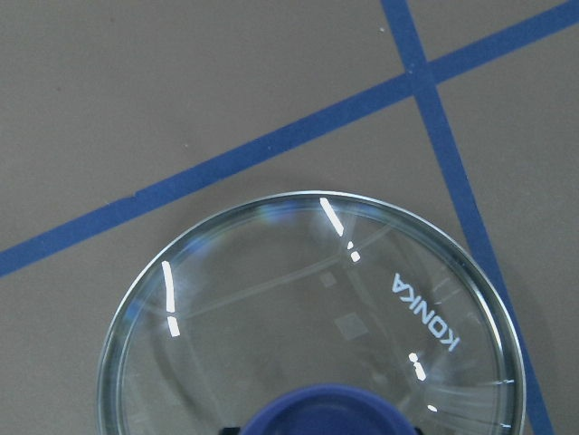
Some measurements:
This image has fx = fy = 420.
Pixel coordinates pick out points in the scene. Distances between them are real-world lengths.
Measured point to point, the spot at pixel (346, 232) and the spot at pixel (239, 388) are 3.6 in apart.
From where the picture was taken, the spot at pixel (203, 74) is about 7.1 in away.
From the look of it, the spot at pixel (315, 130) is 7.3 in from the camera.
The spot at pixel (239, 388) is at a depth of 8.0 in.
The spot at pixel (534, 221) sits 7.8 in from the camera.
